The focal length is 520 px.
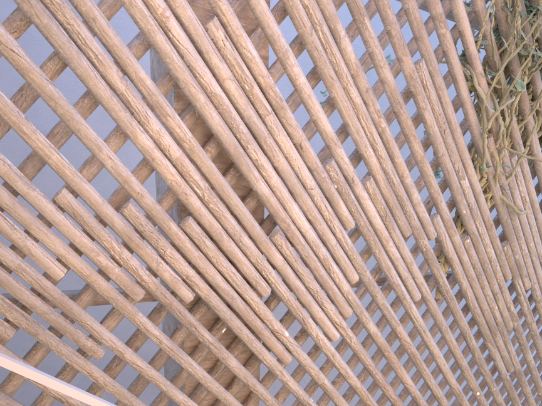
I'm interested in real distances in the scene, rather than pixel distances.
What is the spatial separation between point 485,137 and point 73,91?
1756 mm

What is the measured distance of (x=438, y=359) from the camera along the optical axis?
1801 mm

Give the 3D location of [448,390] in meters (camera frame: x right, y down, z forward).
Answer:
(0.72, 0.71, 1.98)

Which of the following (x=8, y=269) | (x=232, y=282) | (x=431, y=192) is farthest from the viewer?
(x=431, y=192)

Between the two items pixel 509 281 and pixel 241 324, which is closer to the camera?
pixel 241 324

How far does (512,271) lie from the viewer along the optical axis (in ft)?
6.61

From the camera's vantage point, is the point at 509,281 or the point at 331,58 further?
the point at 509,281

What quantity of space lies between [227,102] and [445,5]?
81cm

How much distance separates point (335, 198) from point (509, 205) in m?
0.78

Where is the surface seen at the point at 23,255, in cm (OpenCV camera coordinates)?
(-50, 10, 110)

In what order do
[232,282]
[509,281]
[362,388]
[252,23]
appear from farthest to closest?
[509,281] > [362,388] > [252,23] > [232,282]

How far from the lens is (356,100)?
151 centimetres

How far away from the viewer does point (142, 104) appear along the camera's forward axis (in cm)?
119

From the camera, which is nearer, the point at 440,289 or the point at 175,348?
the point at 175,348

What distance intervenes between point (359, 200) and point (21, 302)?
3.01 ft

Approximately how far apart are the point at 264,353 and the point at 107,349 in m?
1.57

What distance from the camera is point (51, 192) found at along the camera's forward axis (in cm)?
256

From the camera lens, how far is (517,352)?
2.22 meters

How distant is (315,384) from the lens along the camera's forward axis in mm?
1549

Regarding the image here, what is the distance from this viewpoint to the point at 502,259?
6.43ft

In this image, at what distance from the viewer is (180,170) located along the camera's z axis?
1.24 metres

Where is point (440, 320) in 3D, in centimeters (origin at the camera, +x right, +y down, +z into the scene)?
(59, 38, 178)

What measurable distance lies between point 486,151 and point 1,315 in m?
2.13
